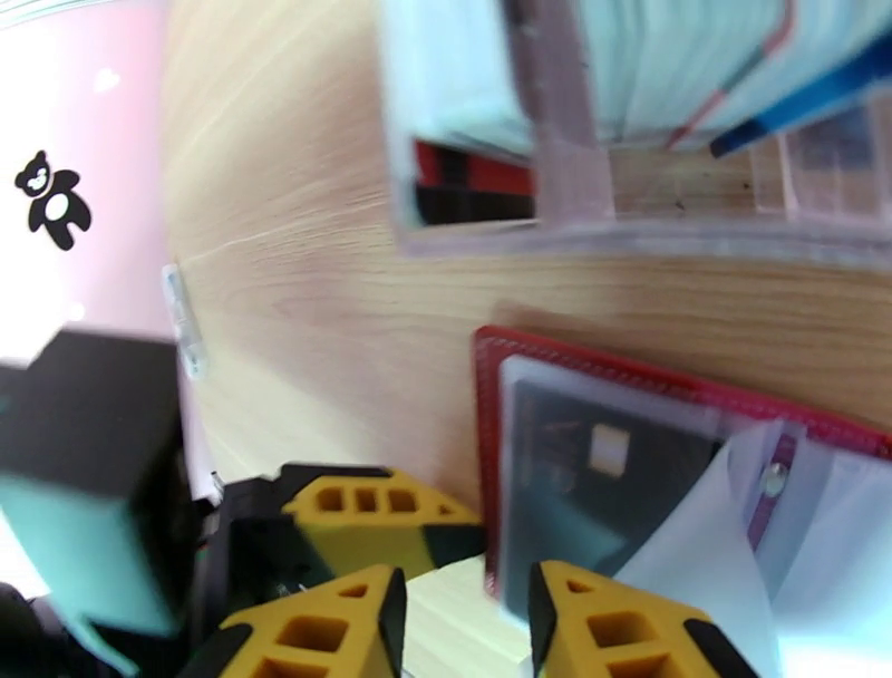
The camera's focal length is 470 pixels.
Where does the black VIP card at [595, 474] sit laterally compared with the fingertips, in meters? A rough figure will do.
0.03 to the right
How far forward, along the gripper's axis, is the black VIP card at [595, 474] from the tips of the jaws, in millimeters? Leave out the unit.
21
